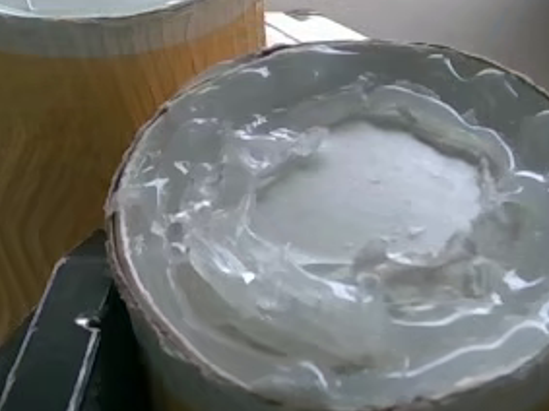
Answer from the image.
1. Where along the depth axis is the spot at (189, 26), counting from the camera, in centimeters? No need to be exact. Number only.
10
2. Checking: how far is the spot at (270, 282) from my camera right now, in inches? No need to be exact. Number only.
3
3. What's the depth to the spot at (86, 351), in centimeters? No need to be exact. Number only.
7
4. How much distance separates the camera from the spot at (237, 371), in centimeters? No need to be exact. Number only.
6
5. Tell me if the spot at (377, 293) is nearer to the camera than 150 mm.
Yes
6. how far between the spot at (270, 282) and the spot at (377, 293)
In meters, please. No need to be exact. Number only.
0.01
